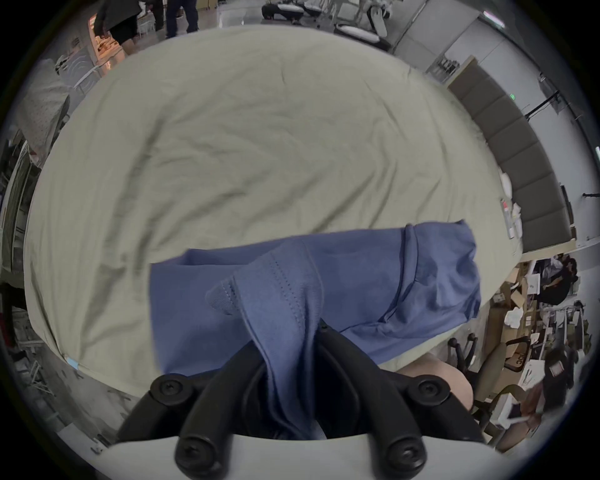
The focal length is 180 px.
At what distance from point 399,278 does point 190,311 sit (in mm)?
196

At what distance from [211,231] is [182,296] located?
71 millimetres

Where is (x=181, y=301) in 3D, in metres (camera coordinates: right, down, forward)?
(-0.099, 0.050, 0.121)

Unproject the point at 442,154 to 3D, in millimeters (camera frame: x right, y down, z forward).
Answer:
(326, -199, 291)

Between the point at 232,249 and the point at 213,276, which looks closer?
the point at 213,276

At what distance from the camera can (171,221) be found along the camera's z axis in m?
0.159

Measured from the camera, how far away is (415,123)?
11.59 inches

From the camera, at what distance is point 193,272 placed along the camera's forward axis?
13.0 cm

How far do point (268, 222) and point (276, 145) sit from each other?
0.103 m

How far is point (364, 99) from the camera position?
27.2 centimetres

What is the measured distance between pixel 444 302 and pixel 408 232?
0.107 m

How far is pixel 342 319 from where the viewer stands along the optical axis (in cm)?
14.5

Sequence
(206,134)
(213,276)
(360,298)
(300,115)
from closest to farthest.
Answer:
(213,276), (360,298), (206,134), (300,115)

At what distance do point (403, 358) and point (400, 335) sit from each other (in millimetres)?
75

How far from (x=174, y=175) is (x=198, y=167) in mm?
33

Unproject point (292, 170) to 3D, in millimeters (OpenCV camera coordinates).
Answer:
(-10, -82, 198)

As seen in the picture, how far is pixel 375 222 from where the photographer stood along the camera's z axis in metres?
0.206

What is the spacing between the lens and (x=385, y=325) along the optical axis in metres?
0.148

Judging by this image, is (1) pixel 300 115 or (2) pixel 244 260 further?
(1) pixel 300 115

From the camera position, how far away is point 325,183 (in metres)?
0.203

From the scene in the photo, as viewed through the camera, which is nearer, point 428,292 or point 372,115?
point 428,292

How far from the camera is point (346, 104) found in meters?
0.252

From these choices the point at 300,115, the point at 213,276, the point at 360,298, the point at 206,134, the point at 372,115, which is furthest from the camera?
the point at 372,115
